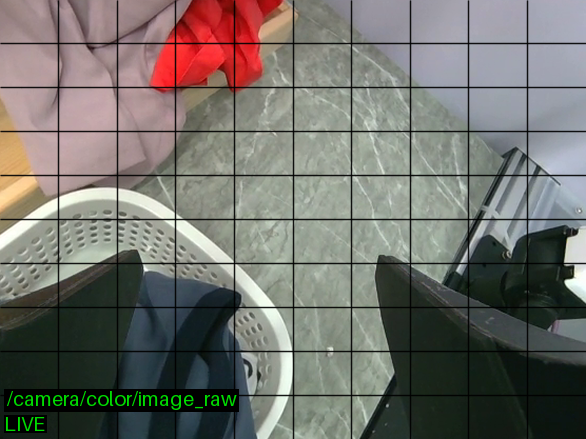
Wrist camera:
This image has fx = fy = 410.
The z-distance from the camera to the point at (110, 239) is 37.2 centimeters.
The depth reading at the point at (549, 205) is 65.0 centimeters.
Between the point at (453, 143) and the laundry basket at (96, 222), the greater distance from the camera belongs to the point at (453, 143).
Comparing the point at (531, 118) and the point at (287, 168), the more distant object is the point at (531, 118).
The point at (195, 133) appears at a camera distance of 47.2 centimeters.
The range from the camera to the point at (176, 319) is 26.5 centimeters.
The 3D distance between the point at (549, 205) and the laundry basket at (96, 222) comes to 64.2 centimeters.
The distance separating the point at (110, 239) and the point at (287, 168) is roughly 22.1 centimeters.
